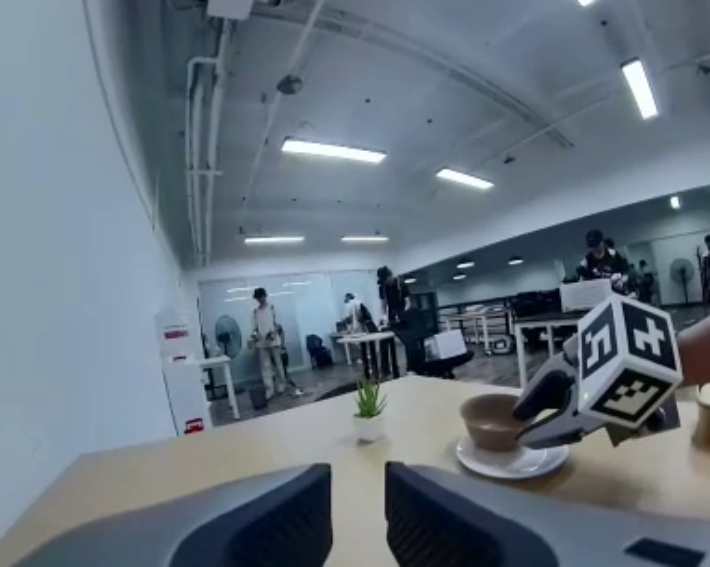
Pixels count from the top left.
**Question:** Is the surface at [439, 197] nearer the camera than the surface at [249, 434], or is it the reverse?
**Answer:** the surface at [249, 434]

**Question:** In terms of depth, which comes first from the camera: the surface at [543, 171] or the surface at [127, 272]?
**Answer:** the surface at [127, 272]

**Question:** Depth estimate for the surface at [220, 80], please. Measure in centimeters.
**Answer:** 176 centimetres

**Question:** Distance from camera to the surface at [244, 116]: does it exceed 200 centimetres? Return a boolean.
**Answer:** true

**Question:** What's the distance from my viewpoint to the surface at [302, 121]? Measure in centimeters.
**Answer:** 350 centimetres

